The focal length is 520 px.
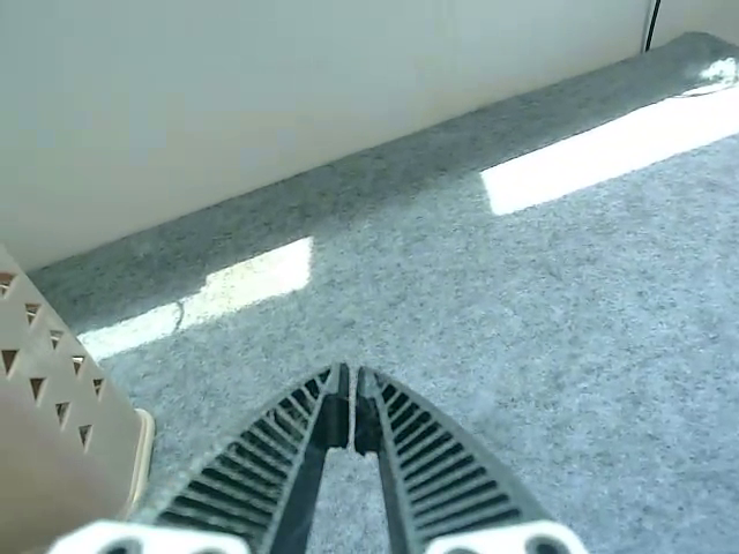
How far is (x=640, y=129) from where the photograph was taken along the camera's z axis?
398mm

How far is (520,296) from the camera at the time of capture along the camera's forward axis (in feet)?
0.949

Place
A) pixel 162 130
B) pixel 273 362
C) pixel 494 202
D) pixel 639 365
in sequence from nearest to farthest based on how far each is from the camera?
pixel 639 365 < pixel 273 362 < pixel 494 202 < pixel 162 130

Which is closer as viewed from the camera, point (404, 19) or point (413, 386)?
point (413, 386)

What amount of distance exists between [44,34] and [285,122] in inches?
6.85

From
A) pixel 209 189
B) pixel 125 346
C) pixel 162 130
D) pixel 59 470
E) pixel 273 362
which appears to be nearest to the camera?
pixel 59 470

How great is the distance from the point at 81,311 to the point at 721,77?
1.751 ft

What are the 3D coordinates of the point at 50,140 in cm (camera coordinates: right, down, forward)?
(-24.6, -10.2, 38.5)

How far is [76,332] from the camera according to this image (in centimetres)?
35.3

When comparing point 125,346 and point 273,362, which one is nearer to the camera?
point 273,362

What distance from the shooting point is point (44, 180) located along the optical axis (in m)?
0.399

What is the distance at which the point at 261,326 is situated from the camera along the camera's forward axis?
31.7 centimetres

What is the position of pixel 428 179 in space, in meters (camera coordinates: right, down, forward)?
(0.036, -0.077, 0.409)

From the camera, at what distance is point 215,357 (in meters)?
0.304

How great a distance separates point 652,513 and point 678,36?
0.495 m

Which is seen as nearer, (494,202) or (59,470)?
(59,470)

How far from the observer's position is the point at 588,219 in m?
0.328

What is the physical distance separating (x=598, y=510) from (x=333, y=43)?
0.368 m

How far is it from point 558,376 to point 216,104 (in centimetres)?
32.6

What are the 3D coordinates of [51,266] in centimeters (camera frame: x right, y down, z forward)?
(-27.5, -1.0, 43.3)

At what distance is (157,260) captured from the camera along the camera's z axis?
15.81 inches

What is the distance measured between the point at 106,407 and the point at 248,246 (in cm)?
17.3

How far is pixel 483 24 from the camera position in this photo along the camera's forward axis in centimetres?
44.4
